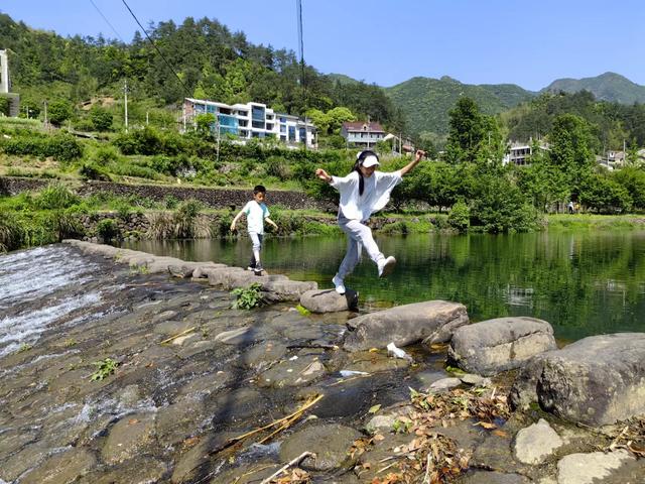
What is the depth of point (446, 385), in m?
3.805
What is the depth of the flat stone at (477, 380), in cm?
383.3
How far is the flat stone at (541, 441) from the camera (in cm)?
277.3
